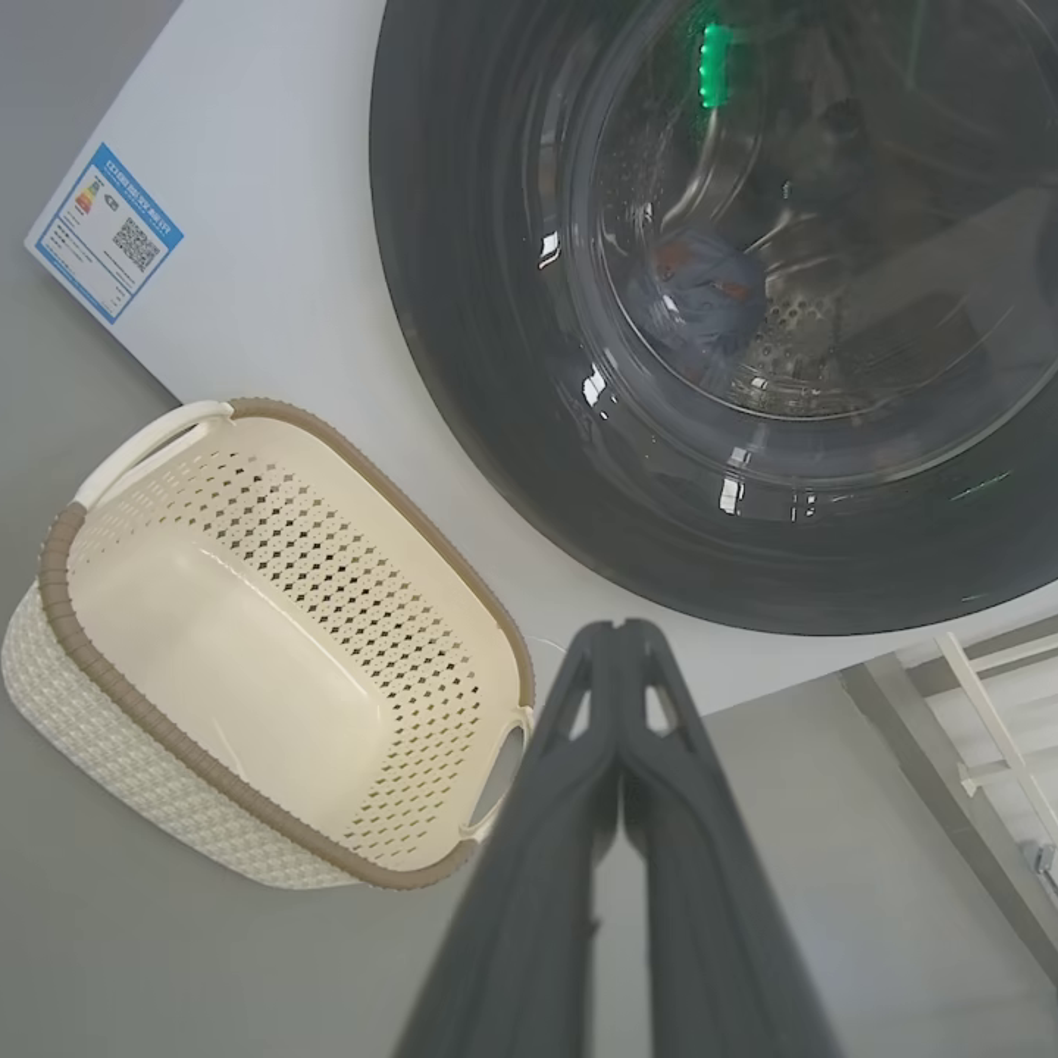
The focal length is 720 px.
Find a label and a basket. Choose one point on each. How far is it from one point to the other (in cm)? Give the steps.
Label: at (106, 244), depth ≈ 46.0 cm
Basket: at (263, 659), depth ≈ 51.2 cm
Gap in the image plane ≈ 29.5 cm
Depth gap = 51.2 - 46.0 = 5.2 cm
Total distance = sqrt(gap in the image plane^2 + depth gap^2) = sqrt(29.5^2 + 5.2^2) = 30.0 cm
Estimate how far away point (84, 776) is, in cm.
39.1
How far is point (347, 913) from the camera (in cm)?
47.9
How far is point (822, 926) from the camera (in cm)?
101.6
